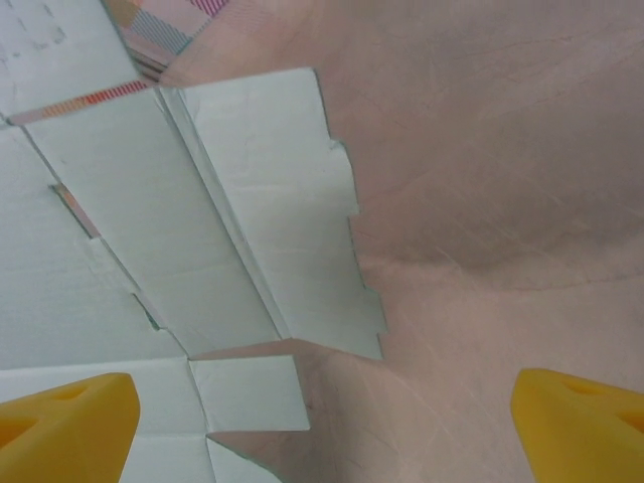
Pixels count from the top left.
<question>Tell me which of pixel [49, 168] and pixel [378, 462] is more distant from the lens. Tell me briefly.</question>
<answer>In this photo, of pixel [49, 168] and pixel [378, 462], the more distant one is pixel [378, 462].</answer>
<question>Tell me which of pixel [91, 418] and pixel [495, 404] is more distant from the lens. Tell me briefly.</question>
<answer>In this photo, of pixel [91, 418] and pixel [495, 404], the more distant one is pixel [495, 404].</answer>
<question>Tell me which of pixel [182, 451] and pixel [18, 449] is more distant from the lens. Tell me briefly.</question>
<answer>In this photo, of pixel [182, 451] and pixel [18, 449], the more distant one is pixel [182, 451].</answer>
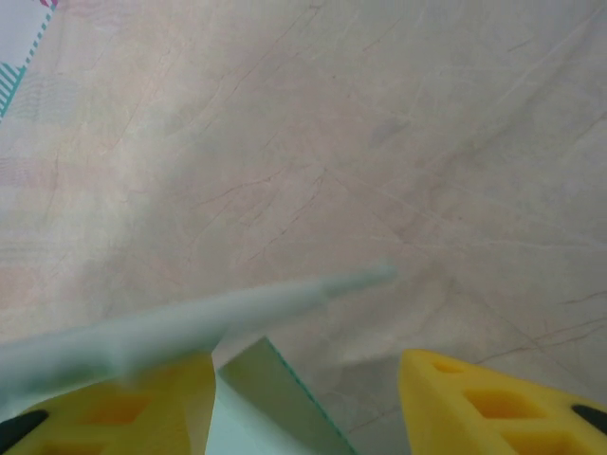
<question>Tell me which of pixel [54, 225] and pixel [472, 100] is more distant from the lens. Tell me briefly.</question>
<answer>In this photo, of pixel [54, 225] and pixel [472, 100], the more distant one is pixel [54, 225].</answer>
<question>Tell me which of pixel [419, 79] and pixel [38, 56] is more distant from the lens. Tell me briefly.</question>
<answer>In this photo, of pixel [419, 79] and pixel [38, 56], the more distant one is pixel [38, 56].</answer>
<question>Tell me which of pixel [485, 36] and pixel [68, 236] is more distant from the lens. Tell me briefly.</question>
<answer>In this photo, of pixel [485, 36] and pixel [68, 236], the more distant one is pixel [68, 236].</answer>
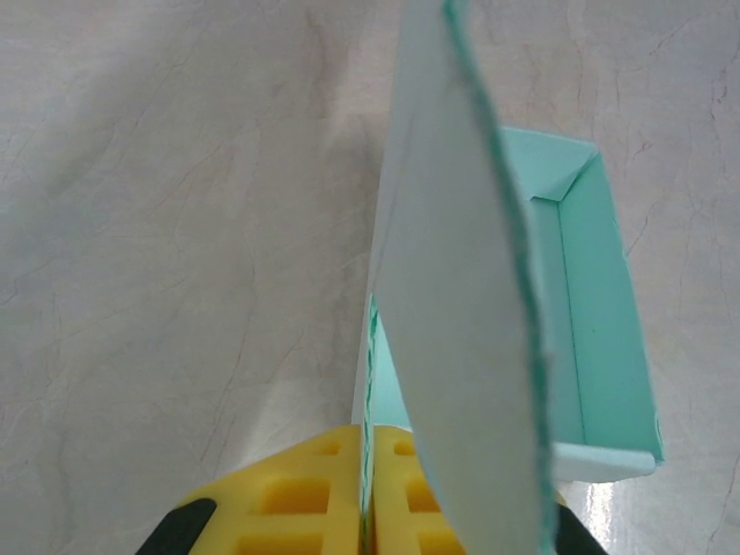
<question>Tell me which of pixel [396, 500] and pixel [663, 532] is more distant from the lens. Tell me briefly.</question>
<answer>In this photo, of pixel [396, 500] and pixel [663, 532], the more distant one is pixel [663, 532].</answer>
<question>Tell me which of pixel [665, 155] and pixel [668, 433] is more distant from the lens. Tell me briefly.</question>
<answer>In this photo, of pixel [665, 155] and pixel [668, 433], the more distant one is pixel [665, 155].</answer>
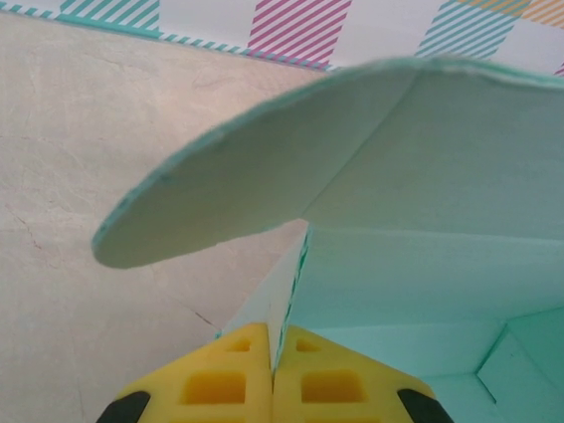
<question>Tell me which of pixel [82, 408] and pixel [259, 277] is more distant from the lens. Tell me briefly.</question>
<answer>In this photo, of pixel [82, 408] and pixel [259, 277], the more distant one is pixel [259, 277].</answer>
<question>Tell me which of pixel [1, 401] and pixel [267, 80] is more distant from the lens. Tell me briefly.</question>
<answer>In this photo, of pixel [1, 401] and pixel [267, 80], the more distant one is pixel [267, 80].</answer>
